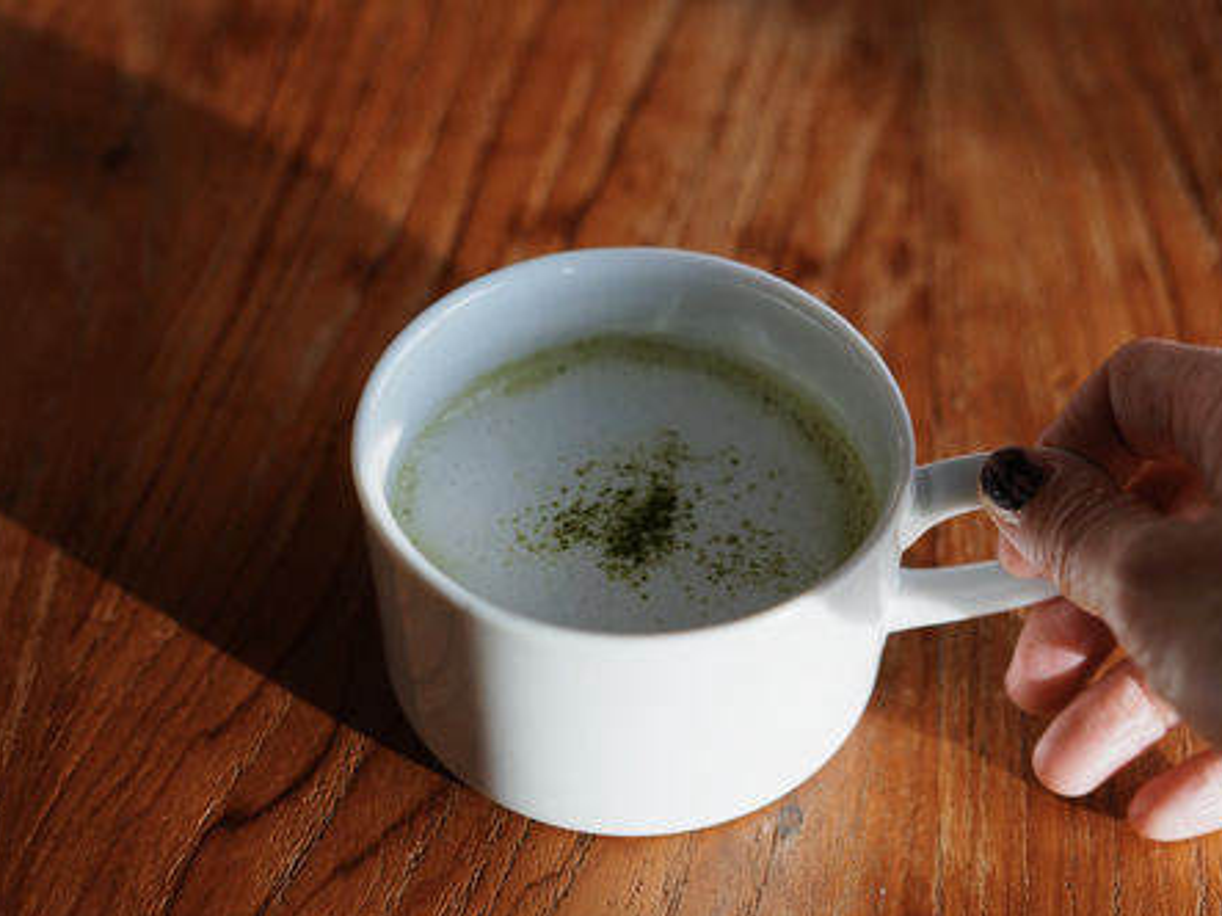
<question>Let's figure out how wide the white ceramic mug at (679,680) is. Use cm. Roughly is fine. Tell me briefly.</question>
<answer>The white ceramic mug at (679,680) is roughly 10 centimetres across.</answer>
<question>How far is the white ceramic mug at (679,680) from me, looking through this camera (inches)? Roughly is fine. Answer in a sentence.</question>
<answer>From where the picture was taken, the white ceramic mug at (679,680) is about 15 inches away.</answer>
